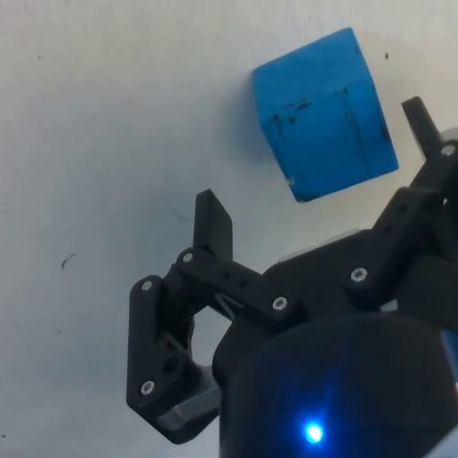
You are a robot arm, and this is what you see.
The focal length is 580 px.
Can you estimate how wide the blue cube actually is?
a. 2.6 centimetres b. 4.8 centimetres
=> b.
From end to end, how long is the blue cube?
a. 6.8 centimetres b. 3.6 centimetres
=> a.
